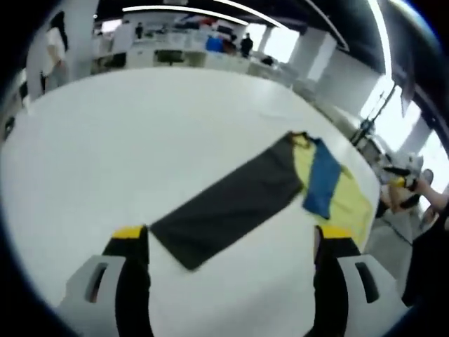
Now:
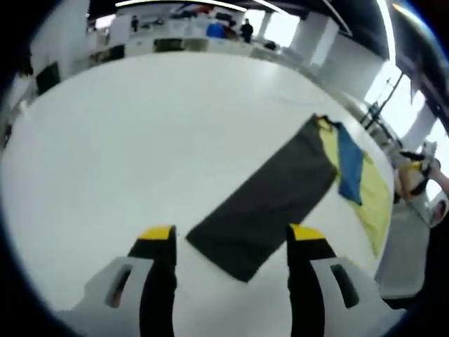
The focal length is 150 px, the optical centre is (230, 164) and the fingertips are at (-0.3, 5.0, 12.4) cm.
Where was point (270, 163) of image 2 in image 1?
[234, 174]
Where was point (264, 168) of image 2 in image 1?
[227, 180]
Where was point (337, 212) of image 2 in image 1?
[297, 224]
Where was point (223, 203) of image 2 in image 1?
[185, 207]
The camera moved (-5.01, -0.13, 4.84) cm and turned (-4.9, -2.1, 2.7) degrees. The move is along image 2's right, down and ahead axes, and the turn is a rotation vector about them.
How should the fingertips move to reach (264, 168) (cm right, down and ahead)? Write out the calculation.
Match in image 1: (227, 180)
Lens distortion: small
Without the rotation = (227, 180) rotated by (4.9, 2.1, -2.7) degrees = (233, 167)
Shift in x = 233 - 264 = -31 px
Pixels from centre = 233 - 230 = 3 px
Depth = (focal length × move right - pixels from centre × move ahead) / shift = (150 × (-5.01) - 3 × 4.84) / (-31) = (-751.5 - 14.52) / (-31) = -766.02 / (-31) = 24.7 cm
Right of the camera ≈ 5.8 cm
Down from the camera ≈ 0.8 cm
From the fingertips = (right, down, depth) - fingertips = (5.8, 0.8, 24.7) - (-0.3, 5.0, 12.4) = (6.1, -4.2, 12.3) cm
Between the fingers? no
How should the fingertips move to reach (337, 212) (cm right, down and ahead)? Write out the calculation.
Match in image 1: (297, 224)
Lens distortion: too large to triangulate
Depth by eye ≈ 21.8 cm
Right of the camera ≈ 20.4 cm
Down from the camera ≈ 9.1 cm
From the fingertips = (right, down, depth) - fingertips = (20.4, 9.1, 21.8) - (-0.3, 5.0, 12.4) = (20.7, 4.1, 9.4) cm
Between the fingers? no
